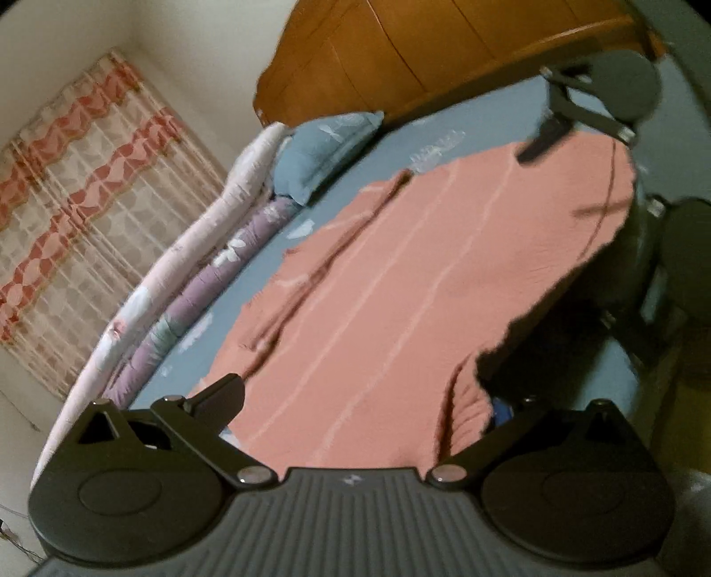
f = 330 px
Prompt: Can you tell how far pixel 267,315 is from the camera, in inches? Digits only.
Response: 18.5

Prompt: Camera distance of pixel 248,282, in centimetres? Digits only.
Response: 78.2

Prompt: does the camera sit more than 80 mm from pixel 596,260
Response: Yes.

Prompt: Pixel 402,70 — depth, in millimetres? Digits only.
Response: 795

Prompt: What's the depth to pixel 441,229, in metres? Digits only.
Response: 0.334

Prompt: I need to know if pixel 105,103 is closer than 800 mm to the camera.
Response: No.

